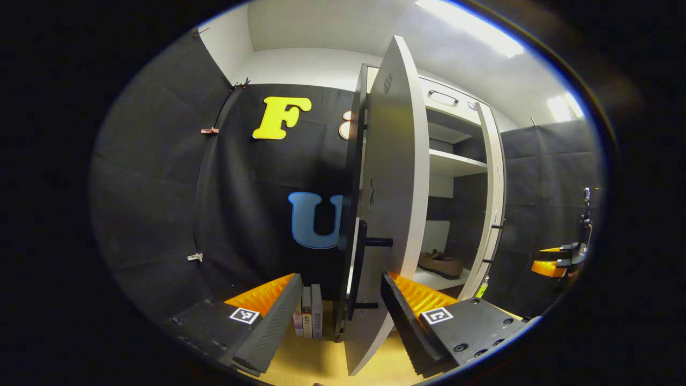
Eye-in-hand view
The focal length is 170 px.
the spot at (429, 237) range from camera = 0.692 m
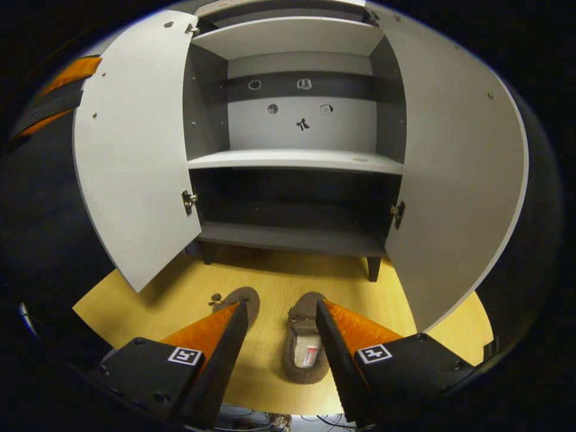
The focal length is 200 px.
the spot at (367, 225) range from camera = 0.487 m
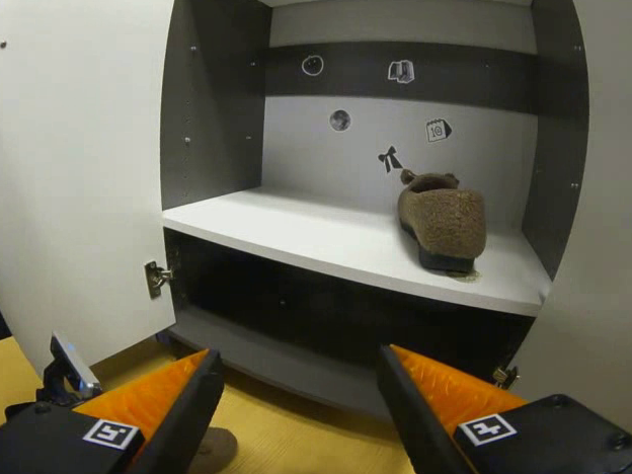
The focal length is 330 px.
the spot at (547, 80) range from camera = 0.315 m
